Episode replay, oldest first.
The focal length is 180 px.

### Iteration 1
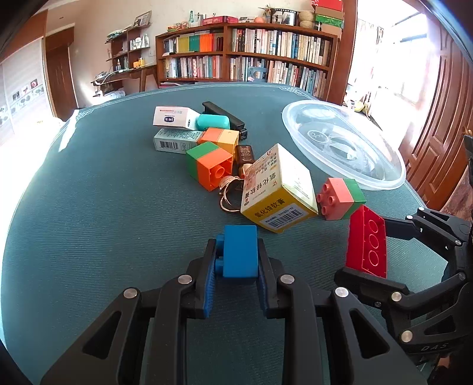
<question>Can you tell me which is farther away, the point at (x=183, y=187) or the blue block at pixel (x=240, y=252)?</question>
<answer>point at (x=183, y=187)</answer>
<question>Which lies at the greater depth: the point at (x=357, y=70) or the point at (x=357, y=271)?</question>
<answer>point at (x=357, y=70)</answer>
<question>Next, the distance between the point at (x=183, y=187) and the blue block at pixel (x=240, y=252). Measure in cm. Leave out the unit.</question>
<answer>11.1</answer>
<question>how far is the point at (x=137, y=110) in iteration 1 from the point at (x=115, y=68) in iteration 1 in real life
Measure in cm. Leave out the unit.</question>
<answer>240.2</answer>
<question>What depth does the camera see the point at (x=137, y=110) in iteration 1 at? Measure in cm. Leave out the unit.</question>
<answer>32.8</answer>

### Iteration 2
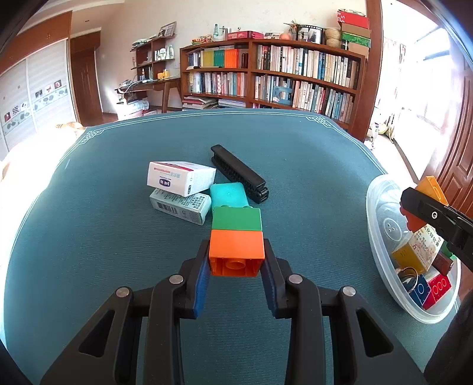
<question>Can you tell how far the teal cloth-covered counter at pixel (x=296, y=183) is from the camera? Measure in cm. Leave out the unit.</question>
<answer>23.6</answer>
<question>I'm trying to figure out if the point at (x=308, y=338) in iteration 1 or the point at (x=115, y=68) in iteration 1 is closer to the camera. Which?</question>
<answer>point at (x=308, y=338) in iteration 1</answer>
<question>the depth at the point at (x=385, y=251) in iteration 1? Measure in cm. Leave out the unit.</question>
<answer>10.0</answer>

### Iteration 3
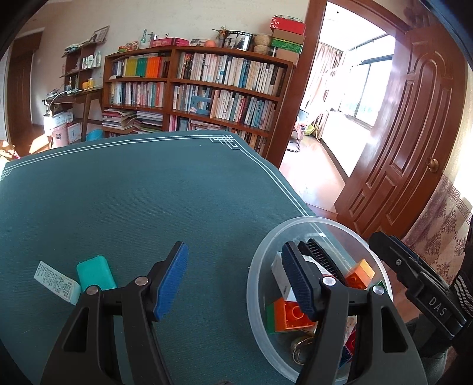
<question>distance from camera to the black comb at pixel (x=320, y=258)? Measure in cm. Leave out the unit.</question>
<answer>20.5</answer>
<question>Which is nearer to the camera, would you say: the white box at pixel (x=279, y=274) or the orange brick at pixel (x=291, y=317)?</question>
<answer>orange brick</answer>
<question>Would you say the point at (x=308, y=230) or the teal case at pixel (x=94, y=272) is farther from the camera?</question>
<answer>point at (x=308, y=230)</answer>
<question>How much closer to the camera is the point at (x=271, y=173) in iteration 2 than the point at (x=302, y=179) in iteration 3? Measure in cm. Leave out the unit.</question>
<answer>185.8</answer>
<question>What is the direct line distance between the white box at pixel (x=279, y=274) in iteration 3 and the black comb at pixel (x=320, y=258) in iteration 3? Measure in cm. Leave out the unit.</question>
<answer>7.9</answer>
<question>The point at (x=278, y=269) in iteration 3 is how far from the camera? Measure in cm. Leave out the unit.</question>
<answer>17.0</answer>
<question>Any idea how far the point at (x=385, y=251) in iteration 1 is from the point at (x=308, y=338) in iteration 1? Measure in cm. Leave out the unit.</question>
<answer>11.0</answer>
